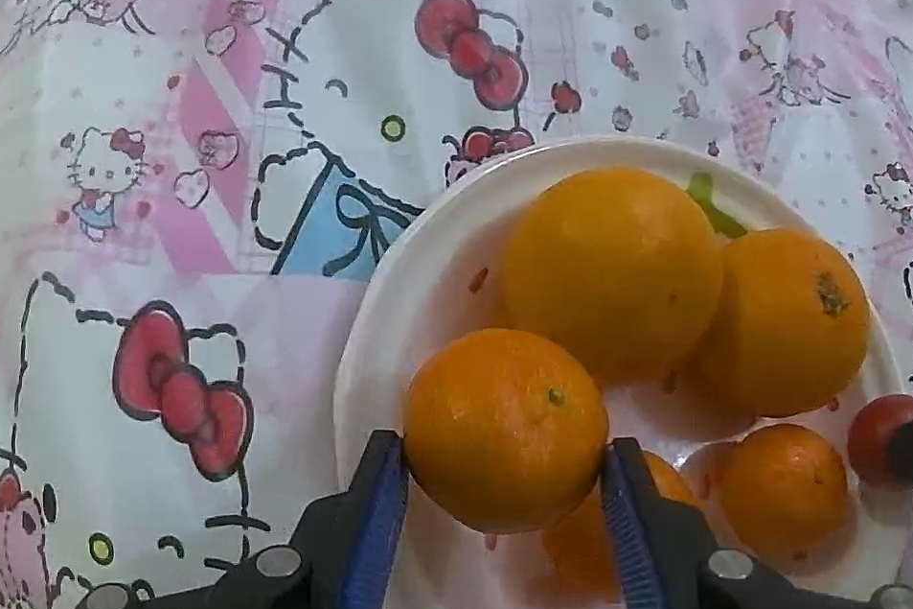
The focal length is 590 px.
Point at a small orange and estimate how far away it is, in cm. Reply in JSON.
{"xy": [506, 424], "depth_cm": 10.7}
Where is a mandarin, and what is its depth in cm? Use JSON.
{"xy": [783, 346], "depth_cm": 15.7}
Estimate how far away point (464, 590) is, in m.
0.144
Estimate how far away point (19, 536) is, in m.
0.107
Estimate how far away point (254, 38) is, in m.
0.174
